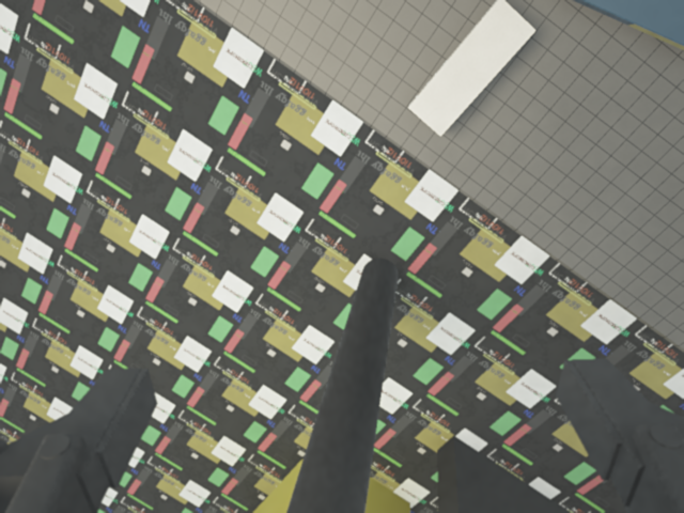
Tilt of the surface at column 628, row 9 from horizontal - 0°
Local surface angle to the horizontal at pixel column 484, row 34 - 0°
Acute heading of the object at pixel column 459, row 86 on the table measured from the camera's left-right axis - 51°
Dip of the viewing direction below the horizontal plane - 65°
